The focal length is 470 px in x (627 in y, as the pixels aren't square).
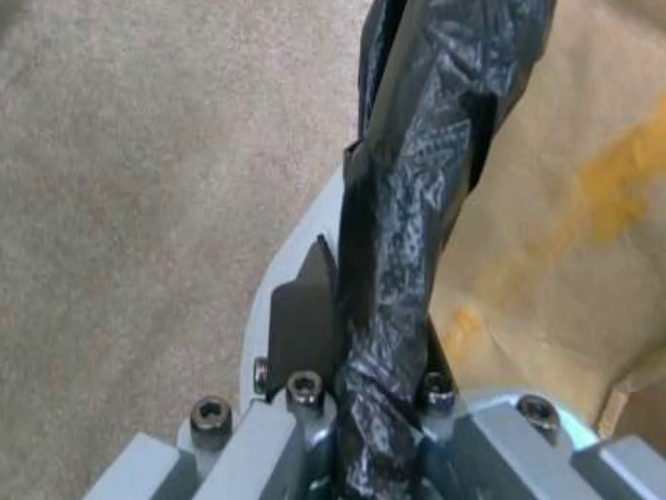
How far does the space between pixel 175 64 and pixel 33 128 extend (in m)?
0.126

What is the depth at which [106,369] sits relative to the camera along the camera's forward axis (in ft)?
1.149

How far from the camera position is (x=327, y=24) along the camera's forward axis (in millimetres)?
506

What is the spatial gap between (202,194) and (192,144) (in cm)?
3.6

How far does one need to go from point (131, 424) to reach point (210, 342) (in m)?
0.079

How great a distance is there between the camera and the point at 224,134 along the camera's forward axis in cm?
43.1

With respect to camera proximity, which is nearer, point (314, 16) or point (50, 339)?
point (50, 339)

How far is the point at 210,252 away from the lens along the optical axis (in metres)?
0.406

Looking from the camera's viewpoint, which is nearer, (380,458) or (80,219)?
(380,458)

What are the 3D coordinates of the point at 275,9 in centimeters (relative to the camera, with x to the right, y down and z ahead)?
(-5.9, -18.3, 48.1)

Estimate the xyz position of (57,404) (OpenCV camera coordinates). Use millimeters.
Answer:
(-204, 86, 330)

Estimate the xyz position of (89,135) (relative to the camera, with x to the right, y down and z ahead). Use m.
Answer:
(-0.201, -0.071, 0.376)

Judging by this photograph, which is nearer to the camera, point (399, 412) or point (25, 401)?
point (399, 412)

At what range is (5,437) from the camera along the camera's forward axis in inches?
12.25

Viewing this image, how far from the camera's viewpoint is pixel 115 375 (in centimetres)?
35.2

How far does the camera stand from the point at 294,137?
465 millimetres

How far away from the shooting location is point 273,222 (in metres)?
0.439

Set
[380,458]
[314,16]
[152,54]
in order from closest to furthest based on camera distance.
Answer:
1. [380,458]
2. [152,54]
3. [314,16]

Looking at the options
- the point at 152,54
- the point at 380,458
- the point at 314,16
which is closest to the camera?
the point at 380,458

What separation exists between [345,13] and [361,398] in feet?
1.573

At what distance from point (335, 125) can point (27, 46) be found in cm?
28.0

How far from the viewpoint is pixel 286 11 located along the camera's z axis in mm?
486

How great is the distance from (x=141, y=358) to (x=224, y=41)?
0.235 metres
